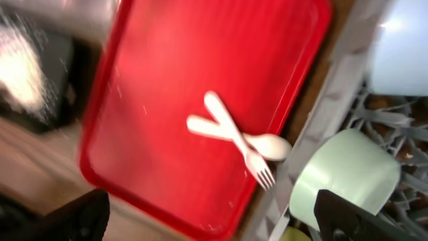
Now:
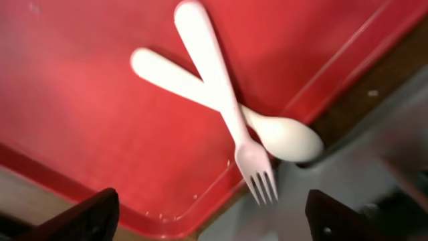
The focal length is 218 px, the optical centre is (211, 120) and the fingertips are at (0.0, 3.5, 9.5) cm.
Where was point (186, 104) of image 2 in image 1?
[215, 141]
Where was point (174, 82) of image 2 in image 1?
[207, 128]
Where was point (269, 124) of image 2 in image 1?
[259, 140]
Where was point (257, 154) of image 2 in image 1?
[257, 158]
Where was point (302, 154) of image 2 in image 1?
[281, 152]
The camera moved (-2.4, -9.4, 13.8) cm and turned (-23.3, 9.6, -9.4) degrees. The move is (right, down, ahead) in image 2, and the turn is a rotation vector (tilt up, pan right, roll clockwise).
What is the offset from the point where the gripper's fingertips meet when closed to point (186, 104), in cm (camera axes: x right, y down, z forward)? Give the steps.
Match in image 1: (215, 141)
Lens distortion: small
Corrected for the turn = (215, 141) rotated by (23.3, -9.6, 9.4) degrees = (181, 47)
Shift in y = 47 − 104 = -57 px
Pixels from centre = 47 − 120 = -73 px
Depth = (focal length × move down − pixels from centre × move ahead) ÷ shift = (218 × (-9.4) − (-73) × 13.8) ÷ (-57) = (-2049.2 − (-1007.4)) ÷ (-57) = -1041.8 ÷ (-57) = 18.3 cm
Right of the camera = (x − centre x) × depth ÷ focal length = (186 − 211) × 18.3 ÷ 218 = -2.1 cm
Down from the camera = (y − centre y) × depth ÷ focal length = (104 − 120) × 18.3 ÷ 218 = -1.3 cm
Offset = (right, down, depth) − fingertips = (-2.1, -1.3, 18.3) − (0.0, 3.5, 9.5) = (-2.1, -4.8, 8.8) cm
Would closing now pinch that exact spot? no
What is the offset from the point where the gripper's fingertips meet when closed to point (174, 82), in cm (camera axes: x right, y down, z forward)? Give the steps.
Match in image 1: (207, 128)
Lens distortion: small
Corrected for the turn = (207, 128) rotated by (23.3, -9.6, 9.4) degrees = (174, 31)
Shift in y = 31 − 82 = -51 px
Pixels from centre = 31 − 120 = -89 px
Depth = (focal length × move down − pixels from centre × move ahead) ÷ shift = (218 × (-9.4) − (-89) × 13.8) ÷ (-51) = (-2049.2 − (-1228.2)) ÷ (-51) = -821 ÷ (-51) = 16.1 cm
Right of the camera = (x − centre x) × depth ÷ focal length = (174 − 211) × 16.1 ÷ 218 = -2.7 cm
Down from the camera = (y − centre y) × depth ÷ focal length = (82 − 120) × 16.1 ÷ 218 = -2.8 cm
Offset = (right, down, depth) − fingertips = (-2.7, -2.8, 16.1) − (0.0, 3.5, 9.5) = (-2.7, -6.3, 6.6) cm
Would closing now pinch that exact spot? no
